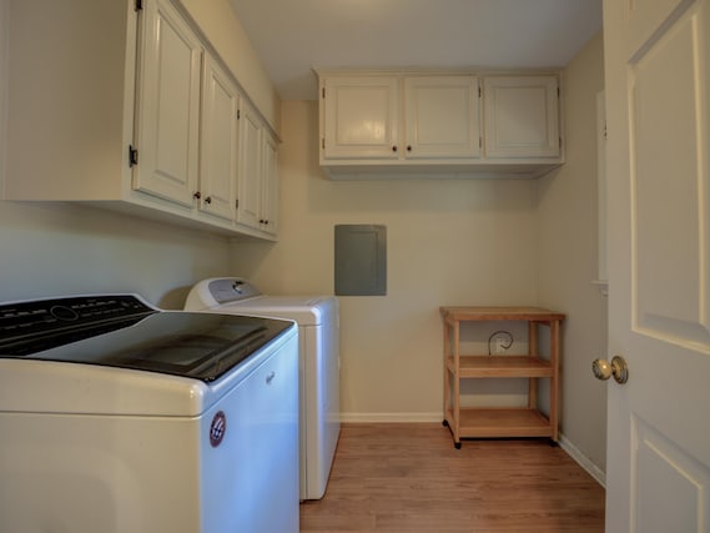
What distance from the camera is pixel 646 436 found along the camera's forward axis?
64 centimetres

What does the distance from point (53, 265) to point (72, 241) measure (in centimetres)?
10

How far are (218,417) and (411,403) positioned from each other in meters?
1.98

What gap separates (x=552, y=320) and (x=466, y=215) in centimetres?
92

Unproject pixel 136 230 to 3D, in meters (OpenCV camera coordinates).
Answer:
(-0.95, -0.16, 1.43)

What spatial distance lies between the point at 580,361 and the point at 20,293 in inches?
98.4

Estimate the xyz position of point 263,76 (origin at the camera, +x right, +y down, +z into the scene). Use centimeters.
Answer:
(-57, -120, 203)

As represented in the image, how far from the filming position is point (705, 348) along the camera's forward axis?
50 cm

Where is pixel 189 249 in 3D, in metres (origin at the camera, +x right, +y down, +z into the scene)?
(-0.94, -0.10, 1.86)

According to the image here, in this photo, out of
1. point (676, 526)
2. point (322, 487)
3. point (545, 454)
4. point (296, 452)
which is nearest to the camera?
point (676, 526)

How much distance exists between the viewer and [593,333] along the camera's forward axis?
5.52 ft

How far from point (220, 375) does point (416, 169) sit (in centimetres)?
193

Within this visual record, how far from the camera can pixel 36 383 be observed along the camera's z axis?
1.89 feet

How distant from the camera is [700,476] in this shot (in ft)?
1.66

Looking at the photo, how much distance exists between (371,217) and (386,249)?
260mm

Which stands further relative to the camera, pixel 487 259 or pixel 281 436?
pixel 487 259

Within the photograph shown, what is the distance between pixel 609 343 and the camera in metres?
0.76

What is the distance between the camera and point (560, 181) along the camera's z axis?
78.3 inches

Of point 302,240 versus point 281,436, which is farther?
point 302,240

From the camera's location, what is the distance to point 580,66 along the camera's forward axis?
1777mm

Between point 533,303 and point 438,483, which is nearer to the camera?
point 438,483

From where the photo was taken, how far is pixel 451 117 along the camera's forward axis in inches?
77.8

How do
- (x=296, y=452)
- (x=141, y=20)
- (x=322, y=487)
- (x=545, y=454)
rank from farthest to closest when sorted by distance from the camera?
(x=545, y=454)
(x=322, y=487)
(x=296, y=452)
(x=141, y=20)
